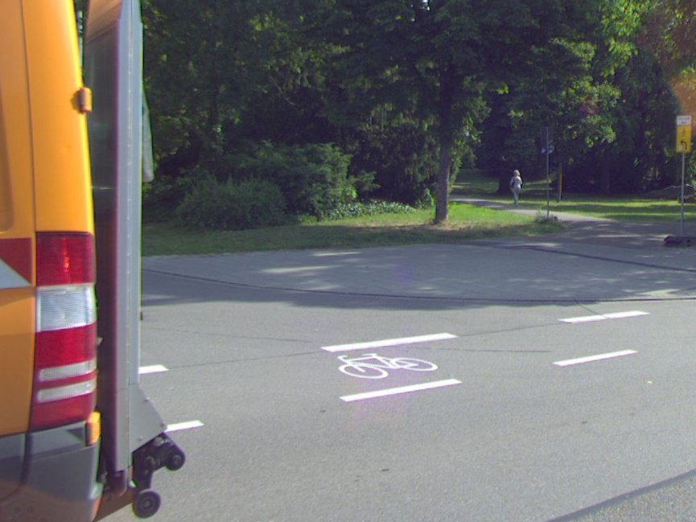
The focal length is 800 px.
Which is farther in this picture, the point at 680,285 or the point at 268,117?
the point at 268,117

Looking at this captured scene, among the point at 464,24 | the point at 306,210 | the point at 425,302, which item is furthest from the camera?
the point at 306,210

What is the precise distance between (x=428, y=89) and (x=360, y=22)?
2556 mm

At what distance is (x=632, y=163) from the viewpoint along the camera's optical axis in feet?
170

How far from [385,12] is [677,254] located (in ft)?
28.8

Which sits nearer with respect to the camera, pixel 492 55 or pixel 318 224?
pixel 492 55

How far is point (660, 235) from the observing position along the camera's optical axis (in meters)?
19.4

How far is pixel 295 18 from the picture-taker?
24.3m

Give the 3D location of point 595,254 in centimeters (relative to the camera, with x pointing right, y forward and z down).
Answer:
(485, 1525, -9)

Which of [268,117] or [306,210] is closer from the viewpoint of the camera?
[306,210]

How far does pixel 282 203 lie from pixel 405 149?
298 inches

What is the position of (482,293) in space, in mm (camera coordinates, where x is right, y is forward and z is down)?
(1824, 10852, 443)

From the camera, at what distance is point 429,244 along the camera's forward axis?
58.3 ft

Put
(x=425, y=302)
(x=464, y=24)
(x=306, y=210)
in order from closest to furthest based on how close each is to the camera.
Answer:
(x=425, y=302)
(x=464, y=24)
(x=306, y=210)

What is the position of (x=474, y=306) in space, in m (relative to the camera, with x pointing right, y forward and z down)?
(1.57, 9.88, 0.54)

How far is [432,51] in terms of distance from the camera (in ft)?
63.8

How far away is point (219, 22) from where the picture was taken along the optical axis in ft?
62.6

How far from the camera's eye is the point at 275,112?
2720 cm

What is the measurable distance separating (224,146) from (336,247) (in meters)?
8.61

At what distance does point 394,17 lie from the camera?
18.8 meters

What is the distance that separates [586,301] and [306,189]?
13.3m

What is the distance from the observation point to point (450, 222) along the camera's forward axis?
2237 cm

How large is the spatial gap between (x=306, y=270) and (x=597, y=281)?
15.3ft
